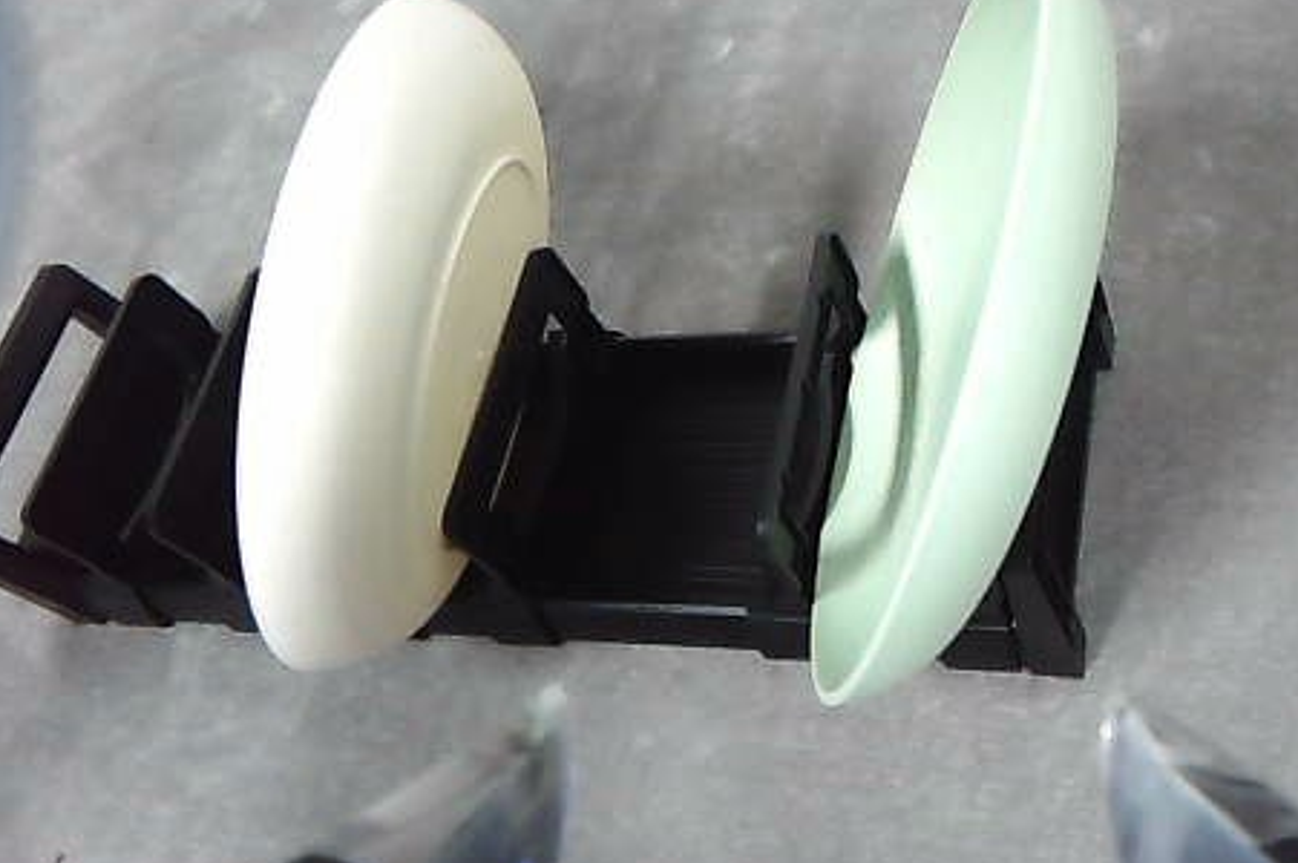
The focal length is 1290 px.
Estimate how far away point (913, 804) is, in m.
0.370
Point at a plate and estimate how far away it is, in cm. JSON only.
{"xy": [413, 202], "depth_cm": 30.6}
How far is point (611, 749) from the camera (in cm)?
40.9
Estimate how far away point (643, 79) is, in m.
0.551
